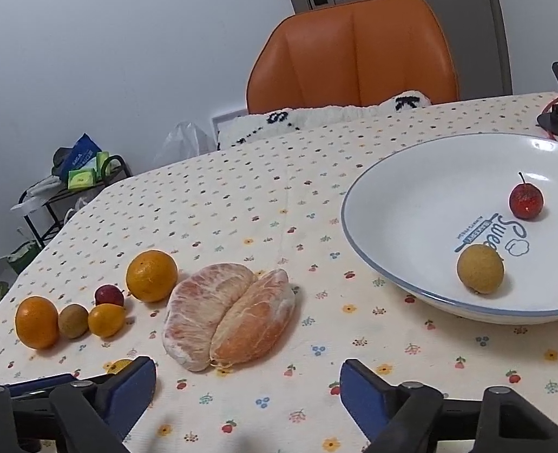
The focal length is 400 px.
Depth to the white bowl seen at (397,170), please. I'd estimate 29.7 centimeters.
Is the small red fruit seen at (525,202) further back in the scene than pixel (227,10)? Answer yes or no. No
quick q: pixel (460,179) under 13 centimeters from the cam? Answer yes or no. No
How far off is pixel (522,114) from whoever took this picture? Approximately 41.4 centimeters.
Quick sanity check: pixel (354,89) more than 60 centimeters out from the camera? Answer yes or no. Yes
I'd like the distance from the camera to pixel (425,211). Depth: 28.3 centimeters.
